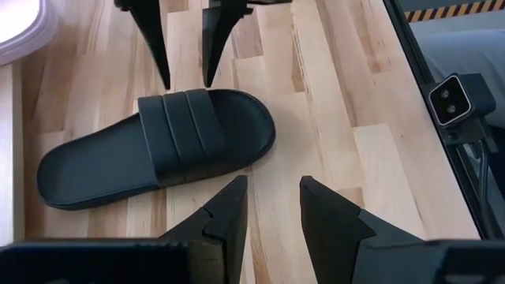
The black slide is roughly 9.4 cm across.
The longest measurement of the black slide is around 25.6 cm.
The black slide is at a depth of 24.8 cm.
